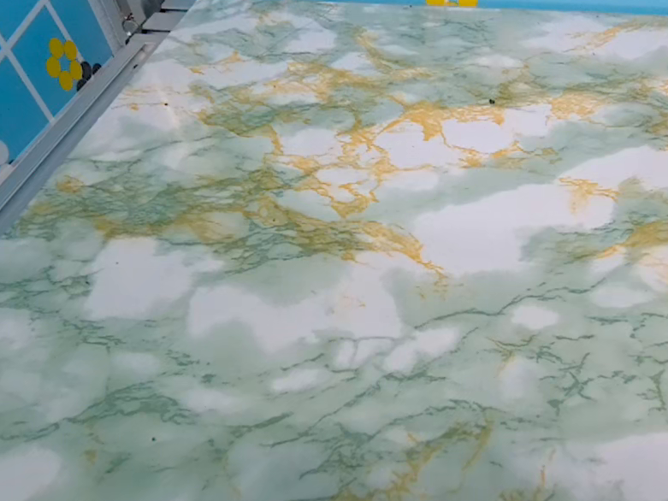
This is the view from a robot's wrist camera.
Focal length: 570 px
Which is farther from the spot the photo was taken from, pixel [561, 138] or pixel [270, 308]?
Pixel [561, 138]
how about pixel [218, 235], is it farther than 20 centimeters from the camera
Yes
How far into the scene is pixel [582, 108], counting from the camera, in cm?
About 29.0 centimeters
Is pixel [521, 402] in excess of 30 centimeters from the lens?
No
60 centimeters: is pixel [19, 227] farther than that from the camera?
No
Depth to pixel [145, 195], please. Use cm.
About 29.7 centimeters
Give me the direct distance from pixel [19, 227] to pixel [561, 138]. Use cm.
About 25.6 centimeters
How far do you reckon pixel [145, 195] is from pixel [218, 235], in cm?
About 4.8 centimeters
